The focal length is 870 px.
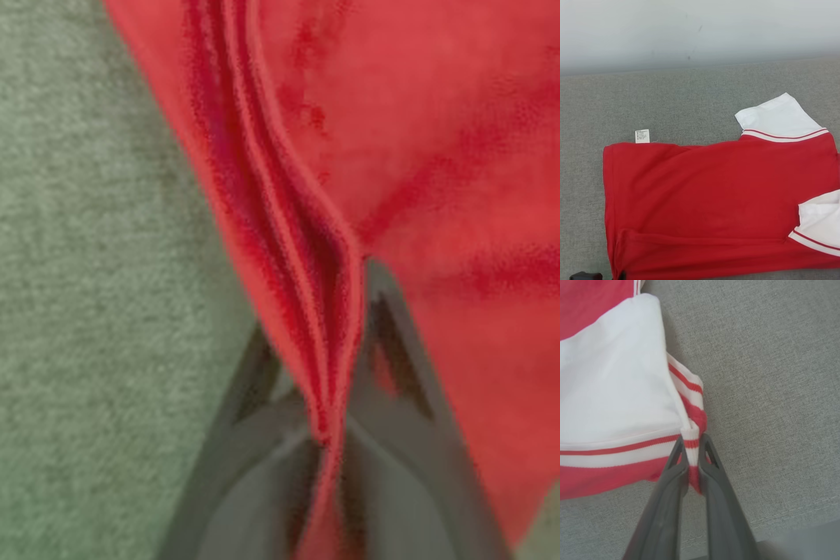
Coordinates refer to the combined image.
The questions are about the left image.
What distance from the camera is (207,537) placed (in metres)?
0.070

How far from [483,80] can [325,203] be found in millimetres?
33

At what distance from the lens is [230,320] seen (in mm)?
107

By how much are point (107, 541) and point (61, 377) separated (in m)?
0.020

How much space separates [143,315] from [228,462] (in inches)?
1.27

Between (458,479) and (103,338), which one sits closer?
(458,479)

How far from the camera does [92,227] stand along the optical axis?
107 mm

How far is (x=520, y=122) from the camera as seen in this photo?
4.61 inches

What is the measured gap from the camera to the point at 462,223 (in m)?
0.113

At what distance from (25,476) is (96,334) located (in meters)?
0.019

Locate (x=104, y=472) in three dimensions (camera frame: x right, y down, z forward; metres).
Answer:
(-0.021, 0.023, 0.104)

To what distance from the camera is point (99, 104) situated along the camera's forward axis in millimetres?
109

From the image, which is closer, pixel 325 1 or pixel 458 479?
pixel 458 479

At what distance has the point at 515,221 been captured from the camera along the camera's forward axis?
0.375ft

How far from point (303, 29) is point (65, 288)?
46 mm

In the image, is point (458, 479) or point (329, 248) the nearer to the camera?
point (458, 479)

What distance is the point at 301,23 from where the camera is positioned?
114mm

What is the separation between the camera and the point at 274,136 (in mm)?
105

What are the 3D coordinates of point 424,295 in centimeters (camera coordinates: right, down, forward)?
(1.9, 0.2, 11.1)

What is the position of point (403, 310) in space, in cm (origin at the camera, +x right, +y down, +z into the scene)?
(1.4, 0.3, 9.7)

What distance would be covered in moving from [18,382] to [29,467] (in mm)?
10
